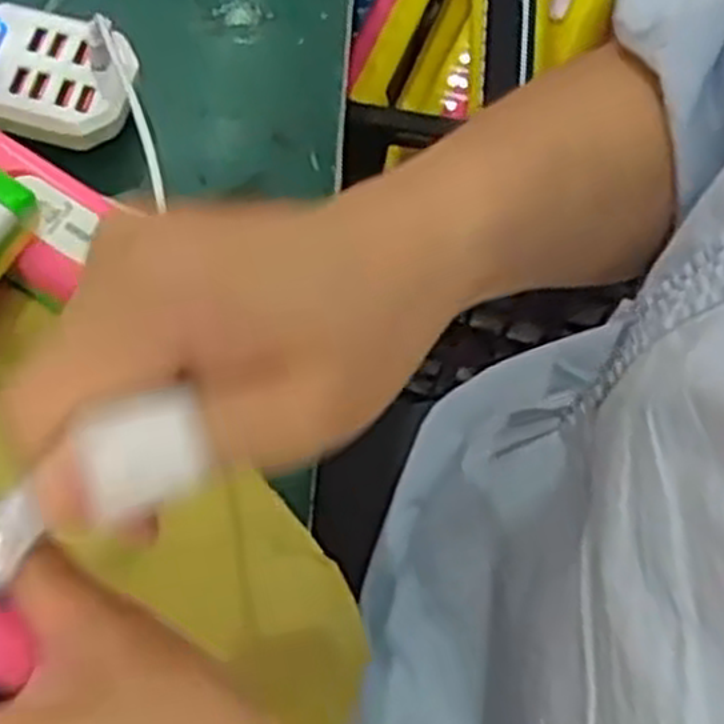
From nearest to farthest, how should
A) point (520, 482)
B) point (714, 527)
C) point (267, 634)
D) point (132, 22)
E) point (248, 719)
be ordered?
point (248, 719) < point (714, 527) < point (267, 634) < point (520, 482) < point (132, 22)

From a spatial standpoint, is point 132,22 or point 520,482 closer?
point 520,482

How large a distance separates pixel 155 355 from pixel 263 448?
2.9cm

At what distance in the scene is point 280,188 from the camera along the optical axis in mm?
416

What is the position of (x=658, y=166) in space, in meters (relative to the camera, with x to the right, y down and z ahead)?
(0.090, -0.061, 0.323)

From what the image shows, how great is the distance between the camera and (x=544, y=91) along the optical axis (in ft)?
1.12

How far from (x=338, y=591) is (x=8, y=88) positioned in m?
0.23

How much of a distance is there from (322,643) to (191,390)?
15.8 centimetres

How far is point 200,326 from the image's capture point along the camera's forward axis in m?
0.20

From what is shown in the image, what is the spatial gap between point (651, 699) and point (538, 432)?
144 millimetres

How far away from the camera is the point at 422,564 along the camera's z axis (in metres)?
0.45

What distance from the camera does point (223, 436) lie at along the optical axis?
8.06 inches

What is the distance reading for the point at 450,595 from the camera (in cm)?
43.1

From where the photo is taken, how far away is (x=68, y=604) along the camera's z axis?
0.22m

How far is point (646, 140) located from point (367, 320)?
0.458 ft

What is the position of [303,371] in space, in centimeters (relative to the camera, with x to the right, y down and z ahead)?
(-1.2, 0.2, 20.9)

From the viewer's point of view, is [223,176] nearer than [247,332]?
No

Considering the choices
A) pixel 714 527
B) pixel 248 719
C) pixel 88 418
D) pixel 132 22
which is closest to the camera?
pixel 88 418

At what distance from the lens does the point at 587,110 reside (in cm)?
31.9

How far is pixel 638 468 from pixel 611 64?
0.15 meters

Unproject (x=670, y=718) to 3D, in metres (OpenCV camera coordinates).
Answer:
(0.070, 0.081, 0.252)

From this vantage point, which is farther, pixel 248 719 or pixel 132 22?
pixel 132 22

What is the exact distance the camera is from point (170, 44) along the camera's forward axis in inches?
17.15
